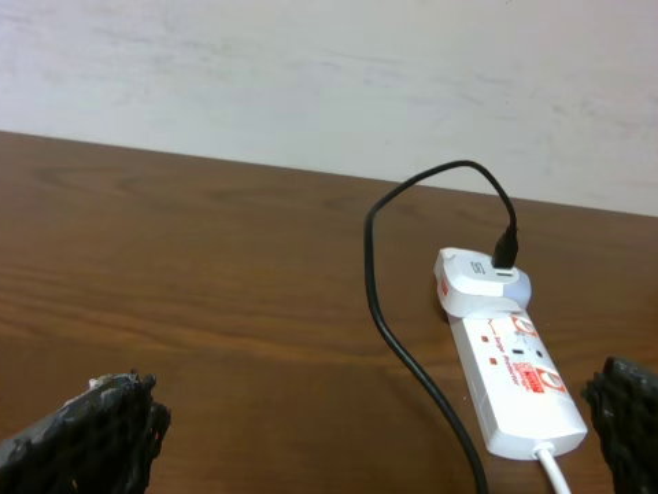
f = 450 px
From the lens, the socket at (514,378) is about 29cm away.
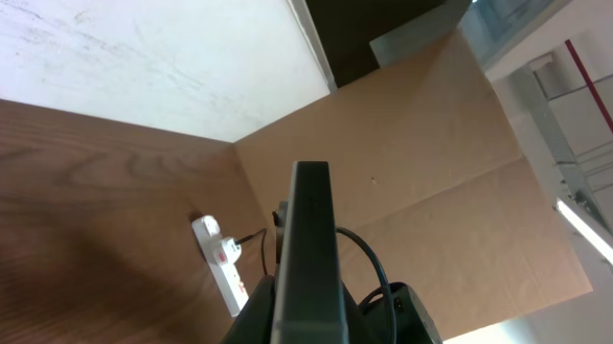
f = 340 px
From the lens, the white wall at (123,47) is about 41cm away.
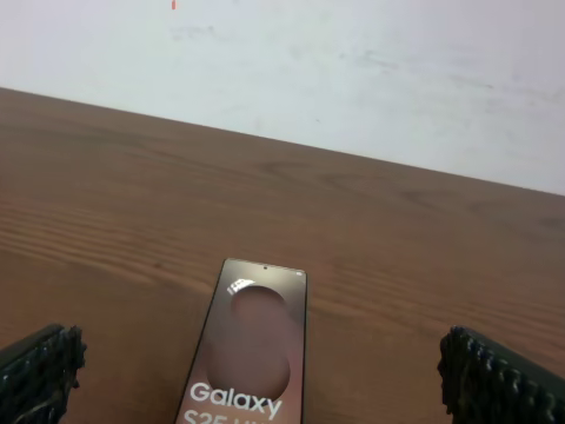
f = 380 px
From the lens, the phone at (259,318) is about 29cm away.
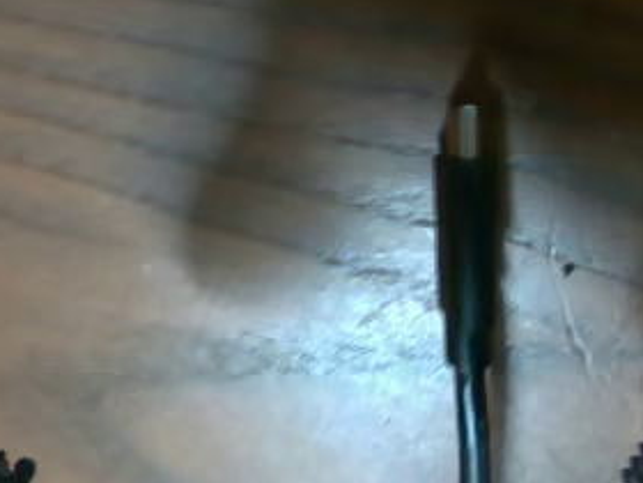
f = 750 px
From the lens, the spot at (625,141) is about 10cm away.
